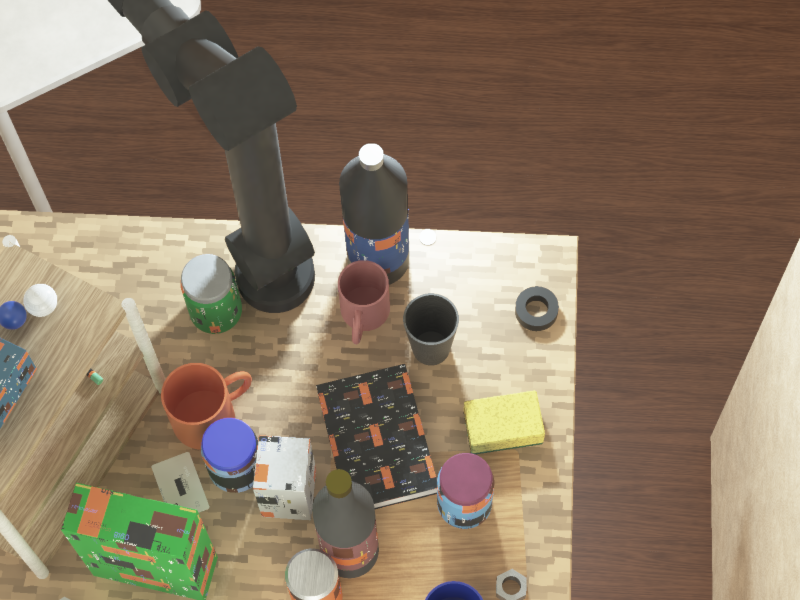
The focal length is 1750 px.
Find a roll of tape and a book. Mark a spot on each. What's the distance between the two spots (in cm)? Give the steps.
Roll of tape: at (536, 296), depth ≈ 242.9 cm
Book: at (379, 435), depth ≈ 234.1 cm
Difference across the image ≈ 28.5 cm
Depth difference = 242.9 - 234.1 = 8.8 cm
Distance = sqrt(difference across the image^2 + depth difference^2) = sqrt(28.5^2 + 8.8^2) = 29.8 cm
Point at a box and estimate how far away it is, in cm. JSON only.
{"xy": [140, 541], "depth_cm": 208.9}
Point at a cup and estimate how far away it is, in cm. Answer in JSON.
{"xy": [431, 327], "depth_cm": 241.3}
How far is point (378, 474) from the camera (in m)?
2.32
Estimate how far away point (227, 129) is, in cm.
194.3
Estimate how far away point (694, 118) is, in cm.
353.2
